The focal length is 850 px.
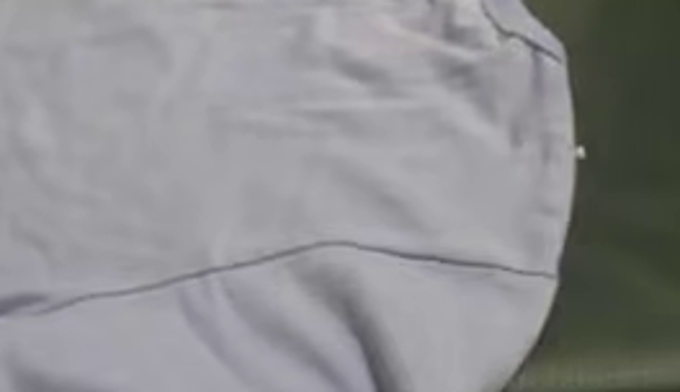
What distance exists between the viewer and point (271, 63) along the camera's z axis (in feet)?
1.26

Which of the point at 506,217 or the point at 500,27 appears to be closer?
the point at 506,217

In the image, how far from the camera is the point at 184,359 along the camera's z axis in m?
0.27

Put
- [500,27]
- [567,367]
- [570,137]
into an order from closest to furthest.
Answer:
[567,367]
[570,137]
[500,27]

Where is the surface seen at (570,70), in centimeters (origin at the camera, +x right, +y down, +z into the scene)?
(9.8, -5.2, 36.6)

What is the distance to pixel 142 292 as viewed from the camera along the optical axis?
0.956 feet

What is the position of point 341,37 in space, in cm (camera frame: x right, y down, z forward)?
(0.1, -7.0, 39.6)

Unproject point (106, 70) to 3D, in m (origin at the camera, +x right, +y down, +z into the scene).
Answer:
(-0.104, -0.055, 0.393)

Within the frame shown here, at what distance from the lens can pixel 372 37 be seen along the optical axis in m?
0.39

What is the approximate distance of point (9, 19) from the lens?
43.4cm

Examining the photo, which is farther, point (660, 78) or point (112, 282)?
point (660, 78)

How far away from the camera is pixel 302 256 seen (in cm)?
28.7

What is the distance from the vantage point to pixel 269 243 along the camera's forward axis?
301 mm

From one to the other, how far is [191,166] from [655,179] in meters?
0.18

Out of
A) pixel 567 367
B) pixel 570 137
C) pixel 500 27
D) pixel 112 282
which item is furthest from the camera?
pixel 500 27

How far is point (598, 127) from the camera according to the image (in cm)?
33.8

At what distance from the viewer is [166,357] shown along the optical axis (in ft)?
0.89

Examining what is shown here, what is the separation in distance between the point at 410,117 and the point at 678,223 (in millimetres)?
113

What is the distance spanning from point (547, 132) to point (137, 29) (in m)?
0.20

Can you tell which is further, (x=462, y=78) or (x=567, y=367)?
(x=462, y=78)

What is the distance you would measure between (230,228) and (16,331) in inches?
3.18

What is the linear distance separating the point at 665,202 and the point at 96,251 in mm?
206

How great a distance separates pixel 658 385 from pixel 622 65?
6.40 inches
